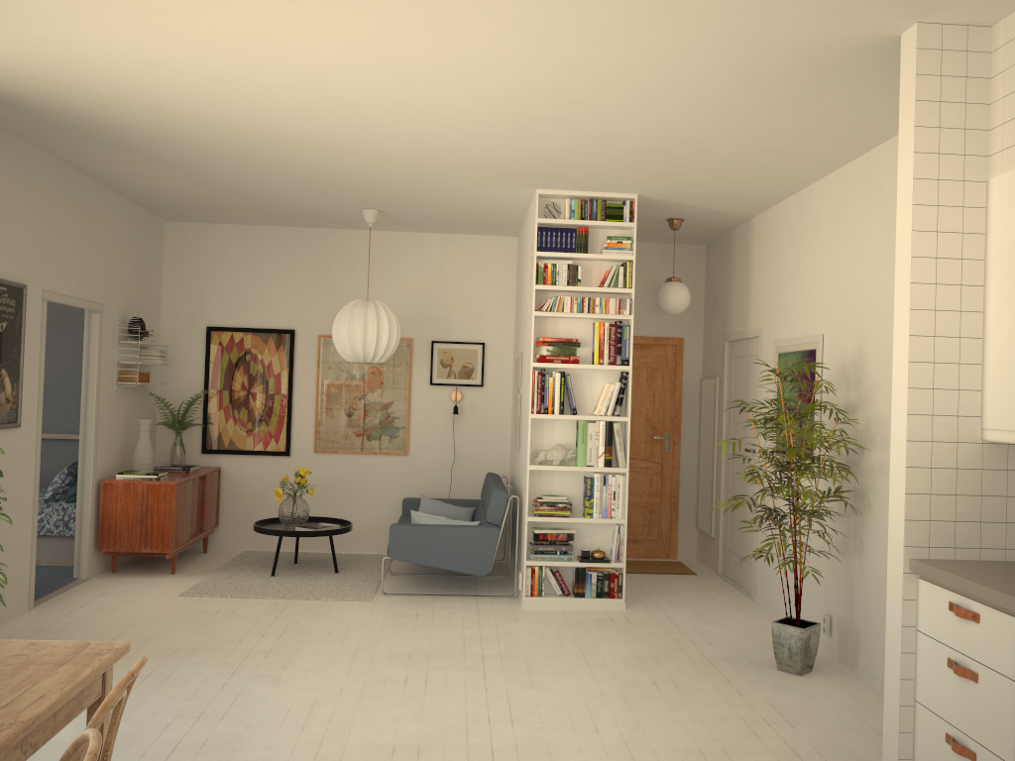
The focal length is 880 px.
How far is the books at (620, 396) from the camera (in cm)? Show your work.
Endpoints: (625, 372), (616, 416)
True size ~ 31.9 cm
Size in pixels = sqrt((625 - 616)**2 + (416 - 372)**2) = 45 px
Distance = focal length * true size / size in pixels = 880 * 31.9 / 45 = 623.8 cm
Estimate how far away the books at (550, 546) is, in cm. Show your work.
Endpoints: (528, 547), (573, 548)
True size ~ 31.4 cm
Size in pixels = sqrt((573 - 528)**2 + (548 - 547)**2) = 45 px
Distance = focal length * true size / size in pixels = 880 * 31.4 / 45 = 614.0 cm
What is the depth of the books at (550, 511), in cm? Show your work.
Endpoints: (534, 511), (571, 512)
True size ~ 26.5 cm
Size in pixels = sqrt((571 - 534)**2 + (512 - 511)**2) = 37 px
Distance = focal length * true size / size in pixels = 880 * 26.5 / 37 = 630.3 cm
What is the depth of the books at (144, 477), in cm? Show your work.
Endpoints: (115, 477), (167, 476)
True size ~ 40.0 cm
Size in pixels = sqrt((167 - 115)**2 + (477 - 476)**2) = 52 px
Distance = focal length * true size / size in pixels = 880 * 40.0 / 52 = 676.9 cm
